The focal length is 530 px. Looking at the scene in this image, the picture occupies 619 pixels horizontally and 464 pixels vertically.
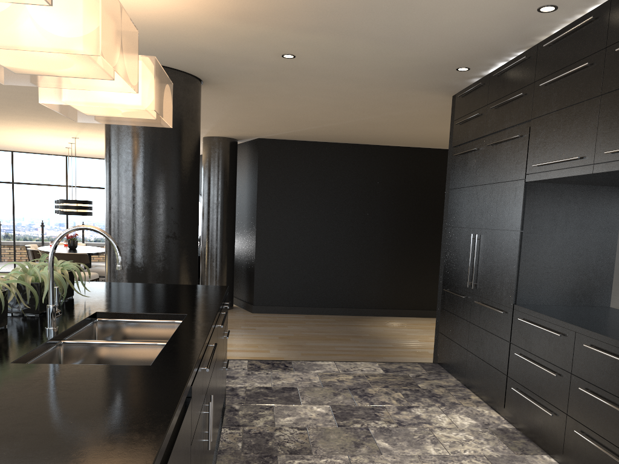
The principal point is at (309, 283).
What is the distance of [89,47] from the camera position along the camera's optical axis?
1.72 m

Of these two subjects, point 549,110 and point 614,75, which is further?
point 549,110

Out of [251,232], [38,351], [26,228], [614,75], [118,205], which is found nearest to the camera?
[38,351]

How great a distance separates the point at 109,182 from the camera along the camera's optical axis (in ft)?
14.5

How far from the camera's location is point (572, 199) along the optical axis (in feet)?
11.7

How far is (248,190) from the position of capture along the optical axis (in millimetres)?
8627

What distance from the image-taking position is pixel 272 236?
8401mm

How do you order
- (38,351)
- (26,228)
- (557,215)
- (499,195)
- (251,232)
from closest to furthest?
(38,351) → (557,215) → (499,195) → (251,232) → (26,228)

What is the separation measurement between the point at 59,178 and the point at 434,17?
11395 millimetres

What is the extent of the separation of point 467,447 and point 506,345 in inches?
33.5

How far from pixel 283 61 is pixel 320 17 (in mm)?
997

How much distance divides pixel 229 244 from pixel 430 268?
3289 mm

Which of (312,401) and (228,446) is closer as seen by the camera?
(228,446)

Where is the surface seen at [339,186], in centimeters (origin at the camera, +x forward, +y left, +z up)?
(841, -47, 152)

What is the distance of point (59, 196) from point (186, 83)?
9.20 metres

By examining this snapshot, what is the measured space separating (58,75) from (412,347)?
5356 millimetres

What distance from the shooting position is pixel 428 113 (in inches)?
230

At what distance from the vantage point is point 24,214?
39.9 feet

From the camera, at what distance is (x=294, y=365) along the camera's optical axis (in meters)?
4.81

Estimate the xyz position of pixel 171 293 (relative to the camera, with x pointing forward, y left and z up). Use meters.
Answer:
(3.19, 0.82, -0.06)

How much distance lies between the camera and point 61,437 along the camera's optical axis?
1.13 m

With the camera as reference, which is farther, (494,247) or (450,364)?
(450,364)

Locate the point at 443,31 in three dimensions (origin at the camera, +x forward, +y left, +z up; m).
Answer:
(3.31, -0.83, 1.56)
